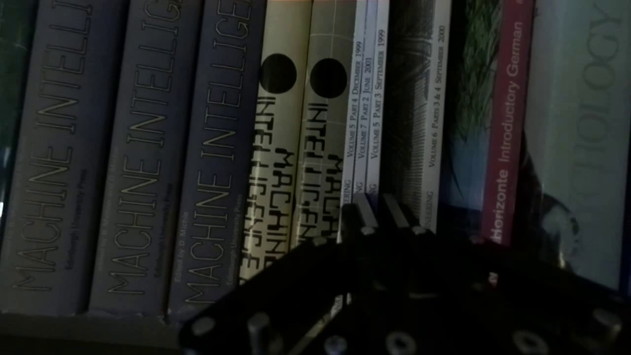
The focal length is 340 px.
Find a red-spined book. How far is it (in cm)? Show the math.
Location: (515, 27)
Endpoints: (491, 119), (522, 122)
Size in the image = √((522 - 491)² + (122 - 119)²) = 31 px
Actual size ≈ 1.5 cm
Depth = focal length × actual size / size in the image = 340 × 1.5 / 31 = 16.5 cm
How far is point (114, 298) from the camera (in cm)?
18.8
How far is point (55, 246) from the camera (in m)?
0.18
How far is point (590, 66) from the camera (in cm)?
15.2
